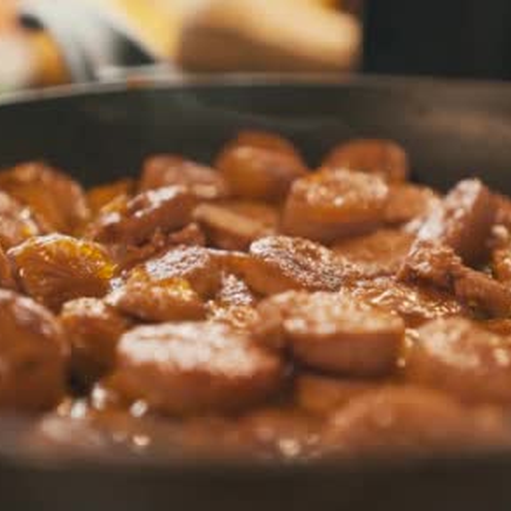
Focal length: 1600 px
What does the sliced sausage at pixel (409,423) measure lengthwise?
=> 3.2 cm
